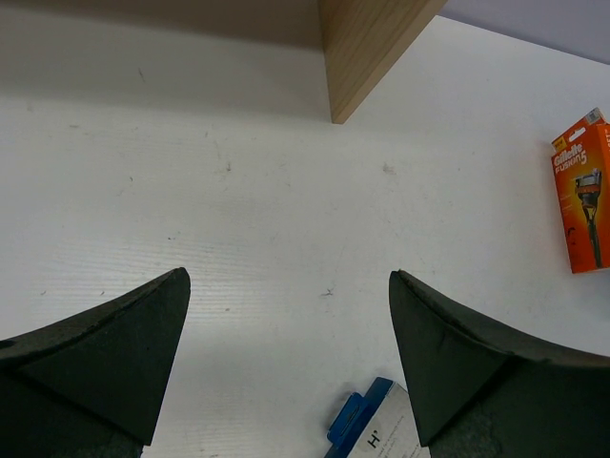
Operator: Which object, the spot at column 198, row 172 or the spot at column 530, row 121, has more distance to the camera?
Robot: The spot at column 530, row 121
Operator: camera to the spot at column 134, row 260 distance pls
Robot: Around 34.9 centimeters
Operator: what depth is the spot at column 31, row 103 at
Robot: Around 35.2 centimeters
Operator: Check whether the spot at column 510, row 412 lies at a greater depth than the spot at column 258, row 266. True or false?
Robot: False
